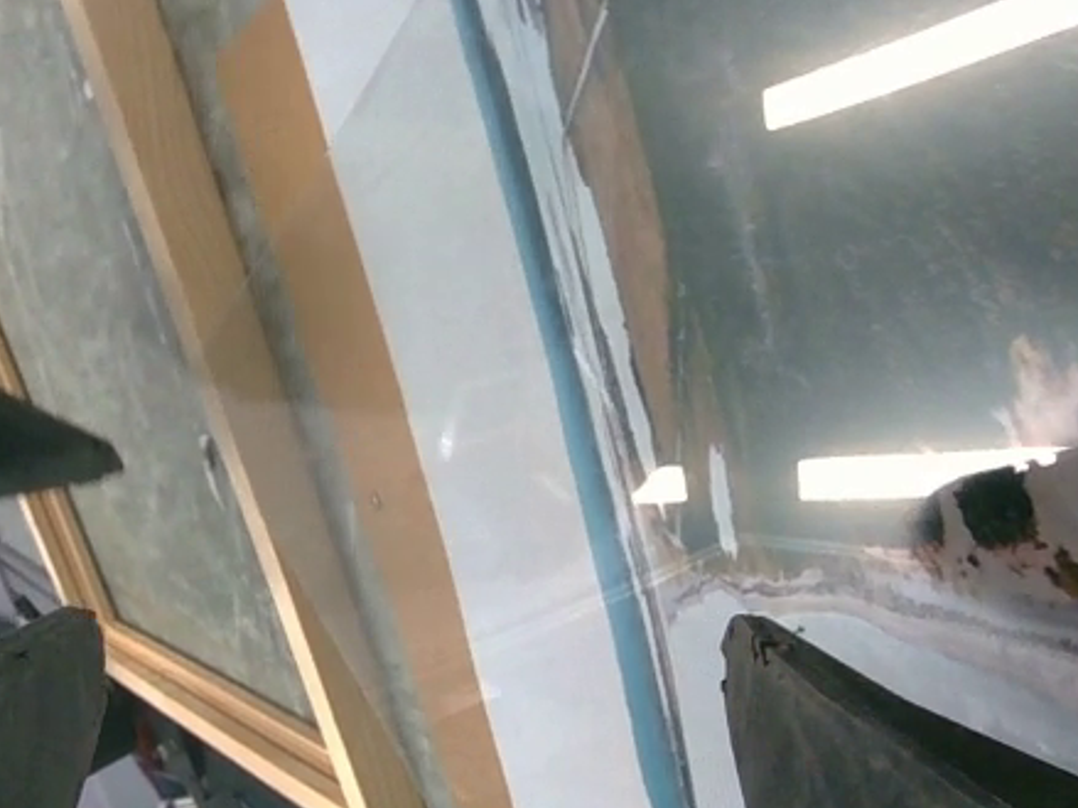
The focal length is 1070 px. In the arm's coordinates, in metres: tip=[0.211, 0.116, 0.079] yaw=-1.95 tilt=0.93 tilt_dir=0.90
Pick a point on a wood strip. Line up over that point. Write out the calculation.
Wood strip: pixel (268, 97)
Going straight down, the gripper lands at: (712, 470)
Error right in the image ~ -0.139 m
Error up in the image ~ 0.031 m
Image right, in the arm's axes = (cos(yaw), sin(yaw)) = (cos(-1.95), sin(-1.95)) = (-0.370, -0.929)
Image up, in the arm's axes = (-sin(yaw), cos(yaw)) = (0.929, -0.370)
Move = error right * image right + error up * image up = -0.139 * (-0.370, -0.929) + 0.031 * (0.929, -0.370) = (0.080, 0.118) m
Goal = tip + move = (0.211, 0.116) + (0.080, 0.118) = (0.291, 0.234) m
Distance to move = sqrt(0.080**2 + 0.118**2) = 0.143 m
Lined up before the move (within 0.02 m)? 0.143 >= 0.02, so no
